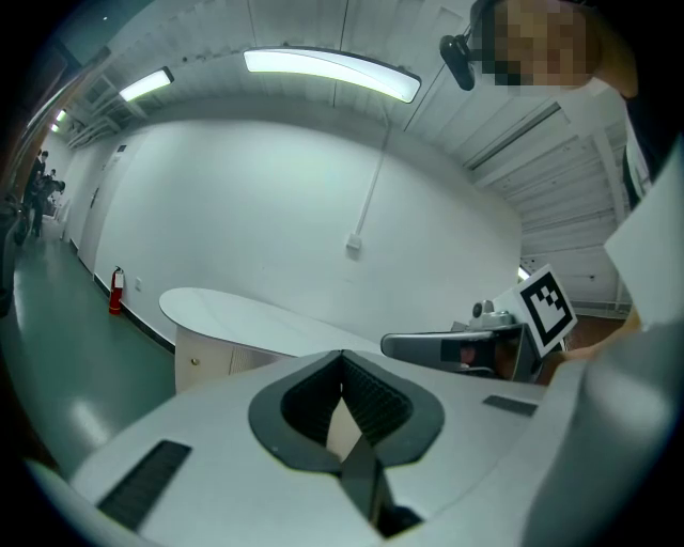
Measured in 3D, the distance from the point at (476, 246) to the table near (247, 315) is 179.6cm.
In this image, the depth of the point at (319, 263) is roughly 105.3cm.
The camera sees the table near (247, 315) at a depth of 66.7cm.
